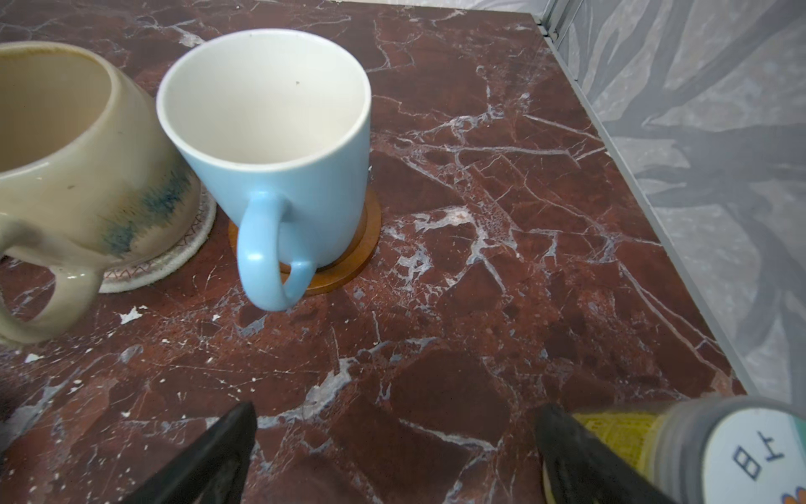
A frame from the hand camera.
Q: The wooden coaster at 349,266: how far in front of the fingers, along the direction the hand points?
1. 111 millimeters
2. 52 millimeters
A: 1
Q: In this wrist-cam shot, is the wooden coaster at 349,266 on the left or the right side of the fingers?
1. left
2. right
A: 1
